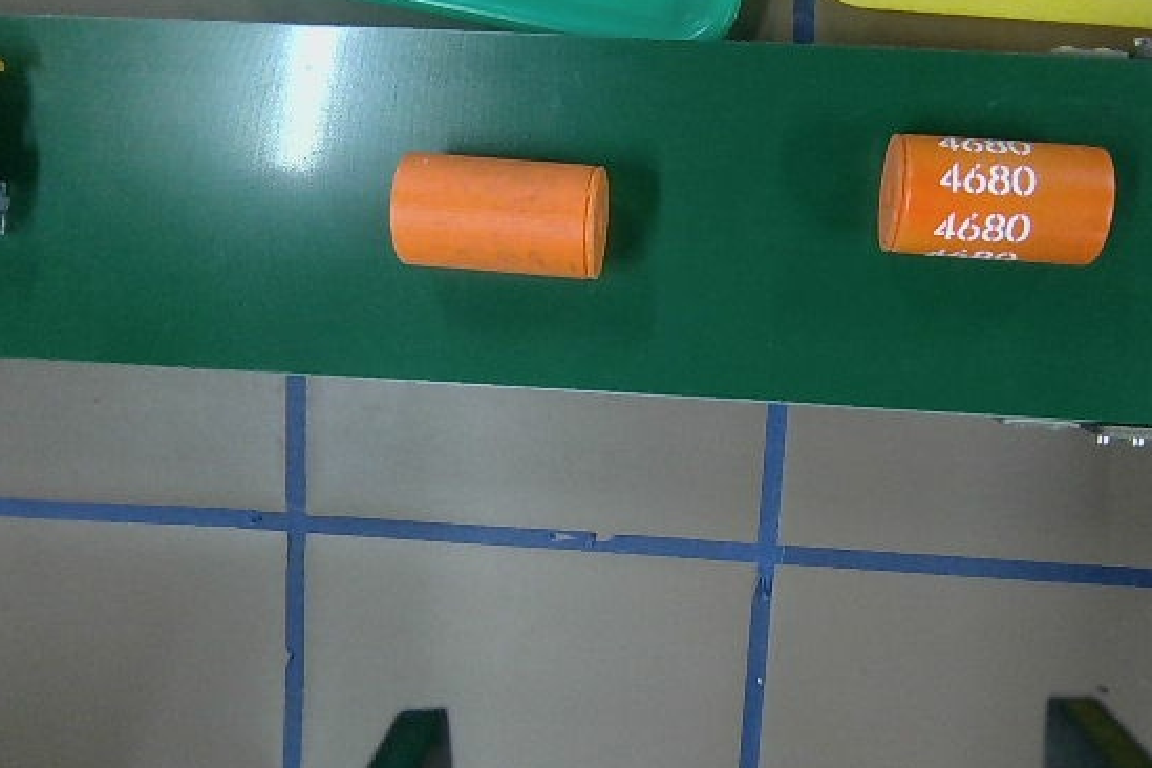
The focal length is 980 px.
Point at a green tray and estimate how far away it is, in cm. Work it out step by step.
Location: (200, 168)
Opposite edges: (636, 390), (658, 43)
Apparent size = sqrt((658 - 636)^2 + (390 - 43)^2) = 348 px
True size: about 14.5 cm
Depth = focal length * true size / apparent size = 980 * 14.5 / 348 = 40.8 cm
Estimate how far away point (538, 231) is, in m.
0.378
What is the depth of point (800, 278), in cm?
40.9
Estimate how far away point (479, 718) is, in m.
0.519
